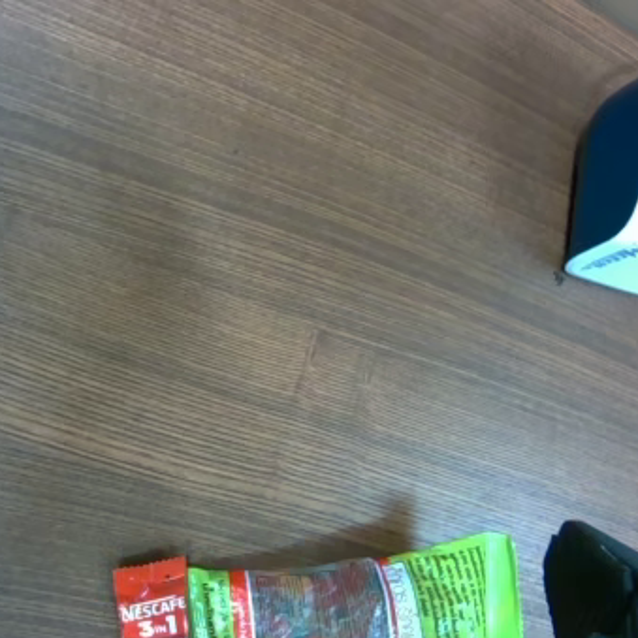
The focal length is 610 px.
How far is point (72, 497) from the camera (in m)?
0.285
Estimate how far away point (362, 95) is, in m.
0.356
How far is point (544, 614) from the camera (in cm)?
35.6
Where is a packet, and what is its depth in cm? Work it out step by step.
Position in the image: (409, 614)
Edge pixels: (189, 606), (520, 606)
Span in the image = 520 - 189 = 331 px
Real span ≈ 16.5 cm
Depth = focal length * real span / span in the image = 610 * 16.5 / 331 = 30.4 cm
